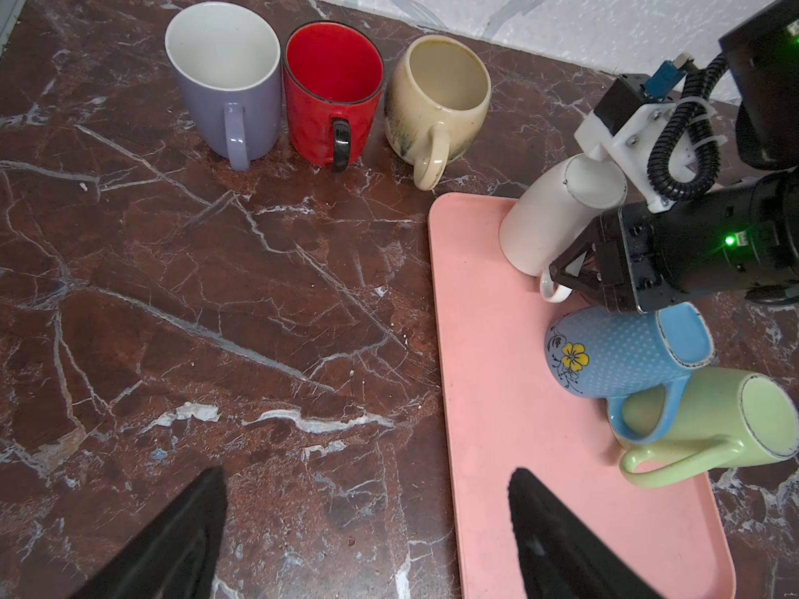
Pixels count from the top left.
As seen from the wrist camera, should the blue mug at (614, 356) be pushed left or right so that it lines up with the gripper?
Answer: left
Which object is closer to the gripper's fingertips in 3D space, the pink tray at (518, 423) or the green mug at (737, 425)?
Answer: pink tray
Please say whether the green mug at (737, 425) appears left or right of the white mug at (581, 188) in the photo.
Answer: right
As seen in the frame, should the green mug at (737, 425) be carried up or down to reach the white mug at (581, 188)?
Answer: up
